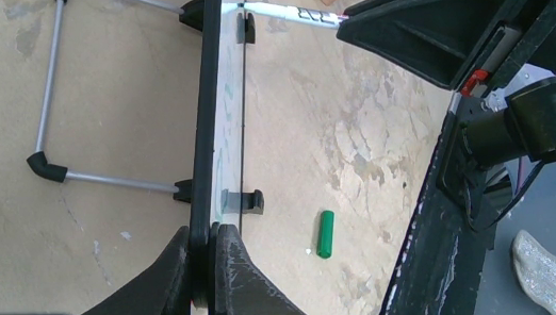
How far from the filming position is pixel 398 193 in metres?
0.507

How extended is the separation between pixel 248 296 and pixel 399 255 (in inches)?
16.33

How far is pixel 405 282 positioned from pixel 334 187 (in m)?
0.119

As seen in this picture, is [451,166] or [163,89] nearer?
[163,89]

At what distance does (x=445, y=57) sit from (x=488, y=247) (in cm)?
35.0

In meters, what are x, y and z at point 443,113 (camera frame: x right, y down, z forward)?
(0.215, -0.058, 0.624)

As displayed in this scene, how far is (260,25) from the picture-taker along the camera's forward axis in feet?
1.488

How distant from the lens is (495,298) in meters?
0.543

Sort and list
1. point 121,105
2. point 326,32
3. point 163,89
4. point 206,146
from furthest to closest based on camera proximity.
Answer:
1. point 326,32
2. point 163,89
3. point 121,105
4. point 206,146

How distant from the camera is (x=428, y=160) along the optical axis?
56.5 cm

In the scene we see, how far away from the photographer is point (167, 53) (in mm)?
370

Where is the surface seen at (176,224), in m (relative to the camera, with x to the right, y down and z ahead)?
(-0.075, 0.048, 0.327)

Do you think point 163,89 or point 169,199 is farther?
point 163,89

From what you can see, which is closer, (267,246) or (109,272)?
(109,272)

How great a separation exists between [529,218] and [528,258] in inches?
3.75

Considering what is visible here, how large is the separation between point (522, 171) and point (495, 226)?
0.338 ft

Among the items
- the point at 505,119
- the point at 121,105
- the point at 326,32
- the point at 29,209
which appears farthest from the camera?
the point at 505,119

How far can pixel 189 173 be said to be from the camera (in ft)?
1.138

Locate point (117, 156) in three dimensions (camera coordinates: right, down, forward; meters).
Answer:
(-0.114, 0.000, 0.315)

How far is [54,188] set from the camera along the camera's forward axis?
0.918 ft

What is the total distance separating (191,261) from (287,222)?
274mm

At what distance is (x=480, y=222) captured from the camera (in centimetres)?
57.3

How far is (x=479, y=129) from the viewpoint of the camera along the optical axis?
0.585 metres
